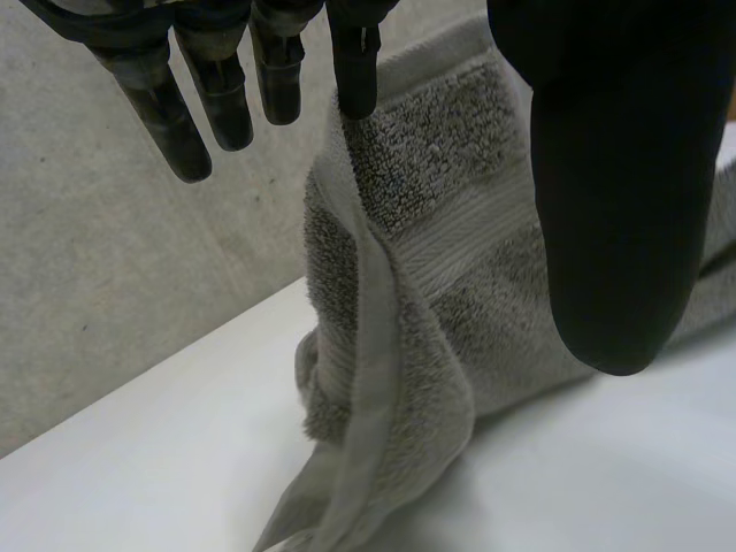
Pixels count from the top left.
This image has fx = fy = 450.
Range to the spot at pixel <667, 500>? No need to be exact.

about 0.27 m

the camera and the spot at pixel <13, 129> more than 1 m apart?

nope

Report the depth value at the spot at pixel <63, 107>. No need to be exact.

about 0.58 m

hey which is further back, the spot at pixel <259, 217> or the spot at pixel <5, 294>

the spot at pixel <259, 217>

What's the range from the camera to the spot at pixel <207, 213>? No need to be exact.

about 0.69 m

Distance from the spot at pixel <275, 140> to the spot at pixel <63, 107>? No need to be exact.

about 0.29 m

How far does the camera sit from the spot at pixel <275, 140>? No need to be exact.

about 0.73 m

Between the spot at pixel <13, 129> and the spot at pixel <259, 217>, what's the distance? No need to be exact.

about 0.33 m

